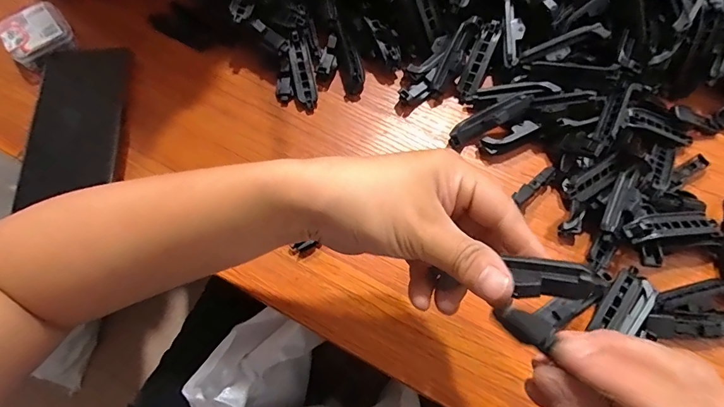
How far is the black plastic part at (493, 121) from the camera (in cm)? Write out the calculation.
Endpoints: (449, 144), (532, 95)
Real size ≈ 8.1 cm
Apparent size = sqrt((532 - 449)^2 + (144 - 95)^2) = 96 px
Focal length ≈ 410 px
Distance from the camera = focal length * real size / apparent size = 410 * 8.1 / 96 = 34.6 cm
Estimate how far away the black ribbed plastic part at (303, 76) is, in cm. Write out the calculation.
Endpoints: (296, 31), (309, 112)
Real size ≈ 7.4 cm
Apparent size = sqrt((309 - 296)^2 + (112 - 31)^2) = 82 px
Distance from the camera = focal length * real size / apparent size = 410 * 7.4 / 82 = 37.0 cm
